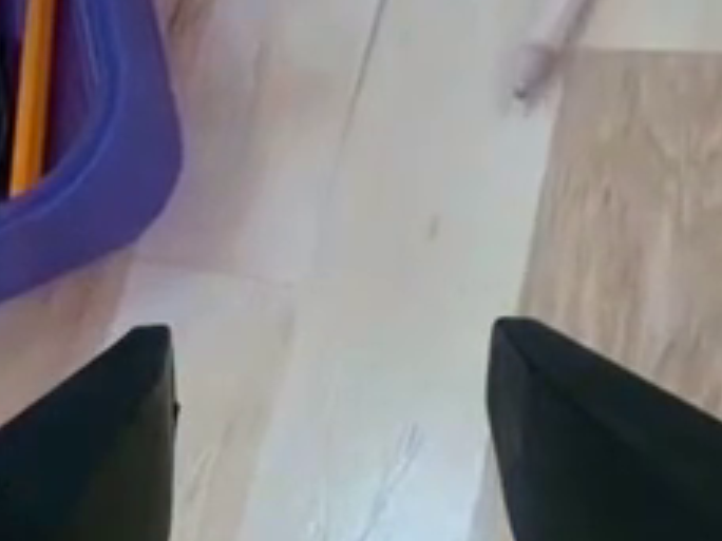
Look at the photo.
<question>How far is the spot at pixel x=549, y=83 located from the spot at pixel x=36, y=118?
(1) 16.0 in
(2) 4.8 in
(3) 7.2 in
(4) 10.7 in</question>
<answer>(2)</answer>
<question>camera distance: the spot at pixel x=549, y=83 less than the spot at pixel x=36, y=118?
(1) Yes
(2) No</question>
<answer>(1)</answer>
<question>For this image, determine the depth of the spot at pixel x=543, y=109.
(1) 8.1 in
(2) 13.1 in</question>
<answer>(1)</answer>
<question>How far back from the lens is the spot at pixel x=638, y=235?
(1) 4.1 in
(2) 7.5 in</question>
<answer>(2)</answer>
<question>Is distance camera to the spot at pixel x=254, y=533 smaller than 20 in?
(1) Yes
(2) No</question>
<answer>(1)</answer>
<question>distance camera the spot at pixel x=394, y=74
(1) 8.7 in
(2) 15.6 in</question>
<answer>(1)</answer>
